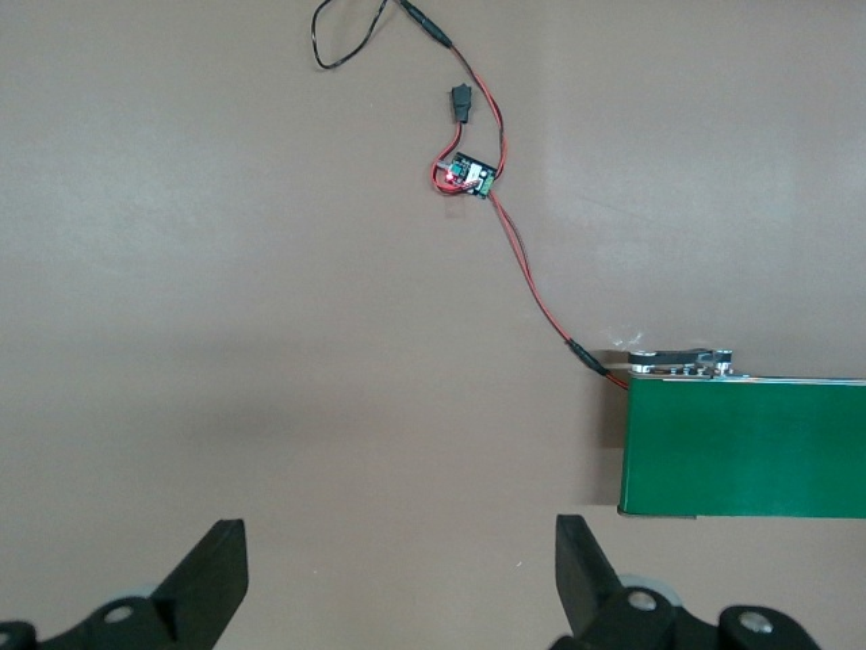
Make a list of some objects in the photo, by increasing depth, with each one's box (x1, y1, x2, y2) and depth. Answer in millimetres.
- green metal box: [620, 375, 866, 519]; 552 mm
- black wire connector: [451, 84, 472, 123]; 556 mm
- small green circuit board: [447, 152, 497, 199]; 572 mm
- black wire connector: [566, 339, 610, 376]; 606 mm

